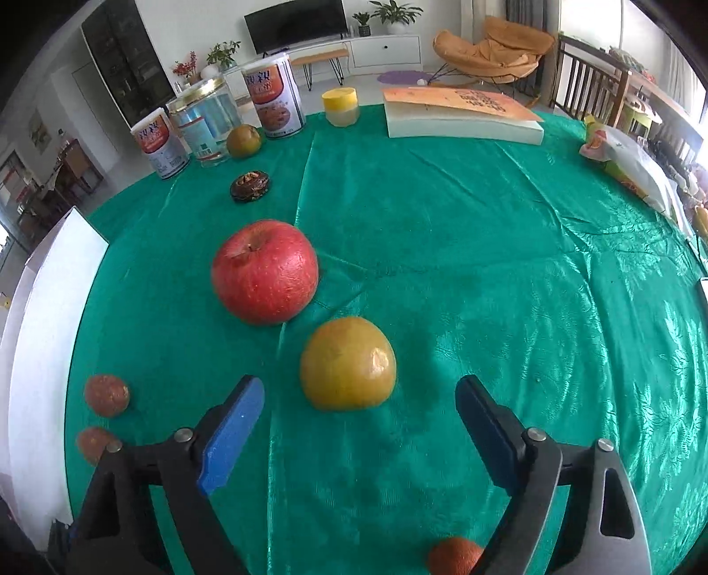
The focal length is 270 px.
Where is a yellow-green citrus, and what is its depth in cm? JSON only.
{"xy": [348, 364], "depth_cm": 12.2}
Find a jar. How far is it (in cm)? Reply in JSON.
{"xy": [208, 120], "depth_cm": 25.8}
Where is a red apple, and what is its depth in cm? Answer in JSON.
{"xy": [265, 273], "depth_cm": 14.2}
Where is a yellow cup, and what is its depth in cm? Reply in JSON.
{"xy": [340, 106], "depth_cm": 28.4}
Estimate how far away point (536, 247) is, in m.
0.18
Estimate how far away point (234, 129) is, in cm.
27.5
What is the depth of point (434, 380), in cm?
15.2
